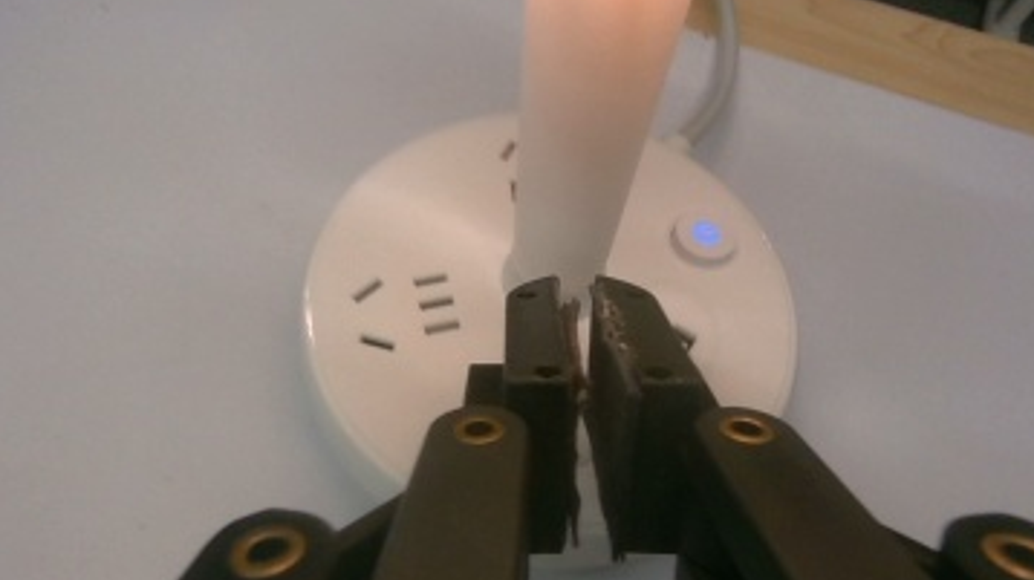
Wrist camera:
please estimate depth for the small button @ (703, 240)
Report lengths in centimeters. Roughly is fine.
15 centimeters, roughly.
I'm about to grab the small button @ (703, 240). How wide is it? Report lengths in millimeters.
I'd estimate 16 millimeters.
